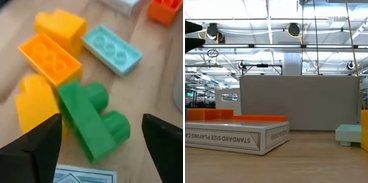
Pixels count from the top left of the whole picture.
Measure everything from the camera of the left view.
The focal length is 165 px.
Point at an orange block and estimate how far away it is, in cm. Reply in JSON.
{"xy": [49, 58], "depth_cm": 15.8}
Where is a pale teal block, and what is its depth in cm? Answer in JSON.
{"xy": [111, 48], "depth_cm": 17.5}
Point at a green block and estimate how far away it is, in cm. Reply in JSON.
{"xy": [94, 122], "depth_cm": 12.0}
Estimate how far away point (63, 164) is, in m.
0.13
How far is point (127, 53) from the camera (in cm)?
17.2
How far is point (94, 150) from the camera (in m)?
0.11
